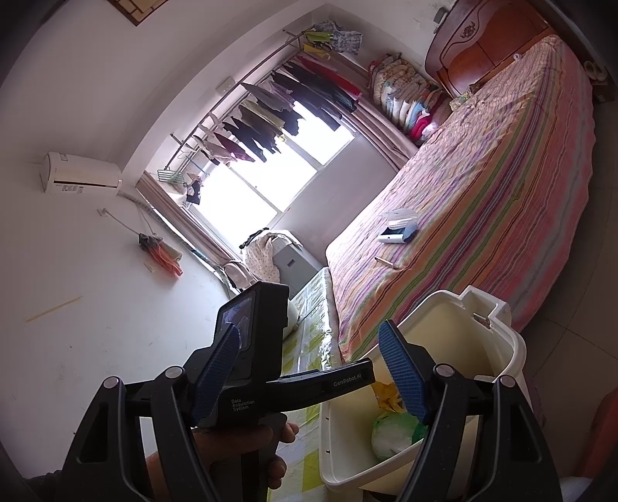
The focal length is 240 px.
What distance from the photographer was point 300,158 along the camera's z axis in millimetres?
2879

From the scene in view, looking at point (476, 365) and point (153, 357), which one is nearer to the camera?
point (476, 365)

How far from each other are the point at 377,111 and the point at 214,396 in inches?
123.88

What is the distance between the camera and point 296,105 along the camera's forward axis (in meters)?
2.42

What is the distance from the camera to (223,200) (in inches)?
115.55

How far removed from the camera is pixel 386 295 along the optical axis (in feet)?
1.37

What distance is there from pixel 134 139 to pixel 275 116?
142.2cm

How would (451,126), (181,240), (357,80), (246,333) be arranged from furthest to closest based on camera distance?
(357,80)
(181,240)
(451,126)
(246,333)

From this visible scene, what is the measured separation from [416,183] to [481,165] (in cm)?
42.1

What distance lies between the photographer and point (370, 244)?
0.73m

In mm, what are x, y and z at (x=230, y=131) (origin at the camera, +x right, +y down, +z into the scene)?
(-880, -1462, 2240)

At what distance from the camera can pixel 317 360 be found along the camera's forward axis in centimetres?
42.2

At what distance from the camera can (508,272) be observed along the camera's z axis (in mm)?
370

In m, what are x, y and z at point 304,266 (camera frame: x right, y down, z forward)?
(-0.053, 0.039, 2.450)

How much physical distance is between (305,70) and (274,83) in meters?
0.39

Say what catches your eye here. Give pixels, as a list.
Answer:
- bin [514,348]

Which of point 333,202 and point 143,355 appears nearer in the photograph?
point 143,355

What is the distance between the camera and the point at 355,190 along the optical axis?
112.49 inches
